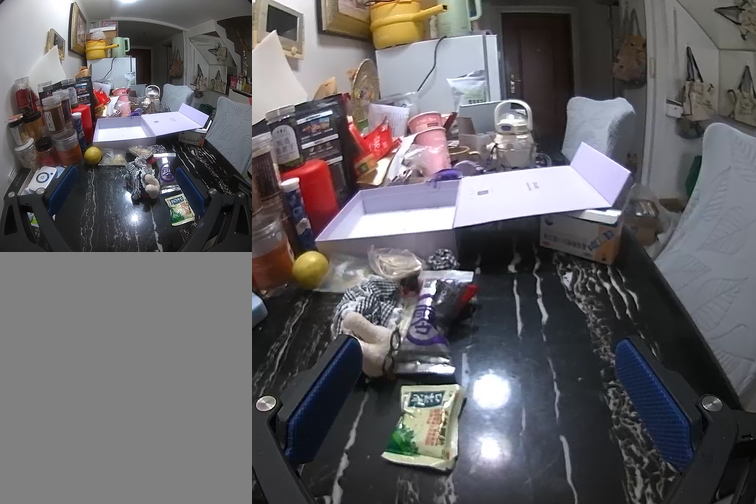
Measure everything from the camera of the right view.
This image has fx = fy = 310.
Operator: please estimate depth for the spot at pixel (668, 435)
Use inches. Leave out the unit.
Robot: 2.6
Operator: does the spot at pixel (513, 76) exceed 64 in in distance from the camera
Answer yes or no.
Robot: yes
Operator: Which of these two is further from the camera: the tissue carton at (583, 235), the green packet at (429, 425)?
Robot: tissue carton
